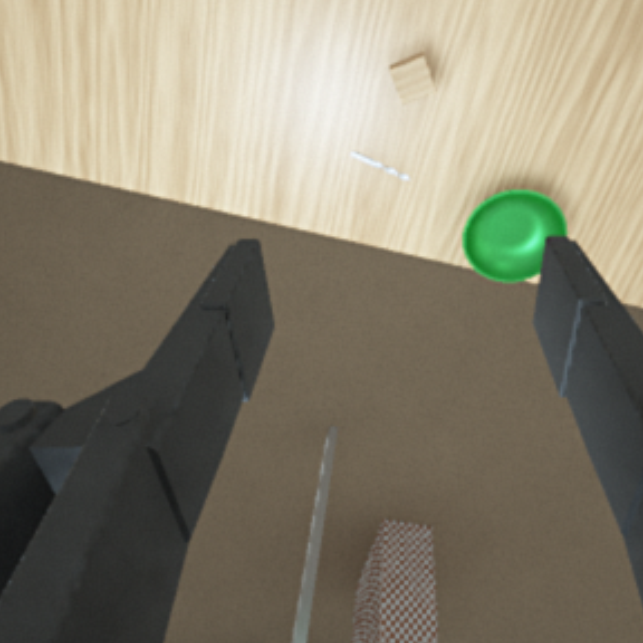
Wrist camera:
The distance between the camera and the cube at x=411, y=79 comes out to 335 millimetres.
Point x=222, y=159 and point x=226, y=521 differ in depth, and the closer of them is point x=222, y=159.
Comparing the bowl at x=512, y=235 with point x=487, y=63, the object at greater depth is the bowl at x=512, y=235.
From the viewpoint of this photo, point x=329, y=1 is 335 millimetres away.
